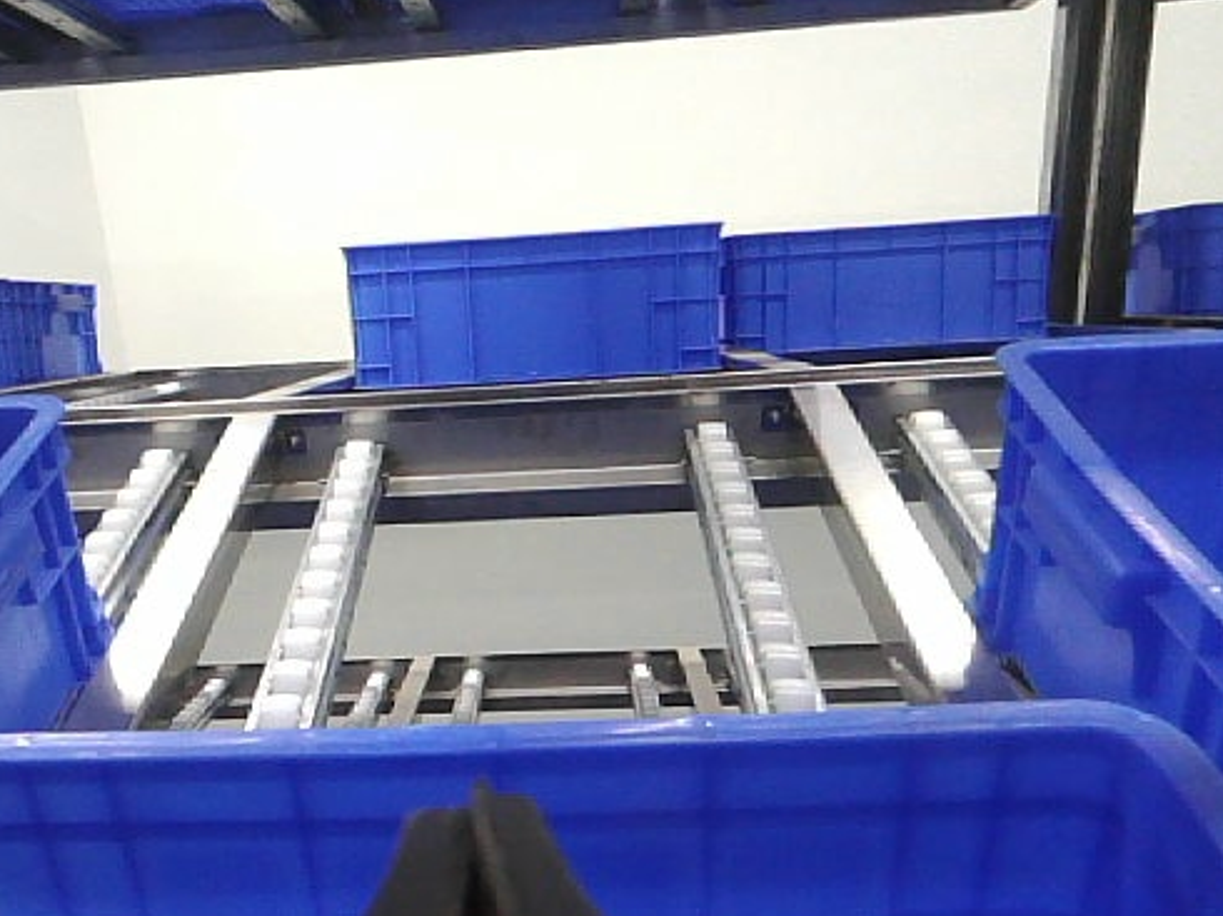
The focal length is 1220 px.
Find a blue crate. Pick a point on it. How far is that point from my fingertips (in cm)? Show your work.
Where the fingertips would meet: at (473, 895), depth: about 11.7 cm
Blue crate: at (592, 303), depth: about 130.4 cm
Ahead = object depth - fingertip depth = 130.4 - 11.7 = 118.7 cm
Right of the fingertips: about 13.4 cm
Down from the fingertips: about -30.9 cm
Straight-line distance = sqrt(ahead^2 + right^2 + down^2) = sqrt(118.7^2 + 13.4^2 + (-30.9)^2) = 123.4 cm
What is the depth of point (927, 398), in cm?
97.6
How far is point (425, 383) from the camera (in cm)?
134.3
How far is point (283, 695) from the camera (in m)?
0.696
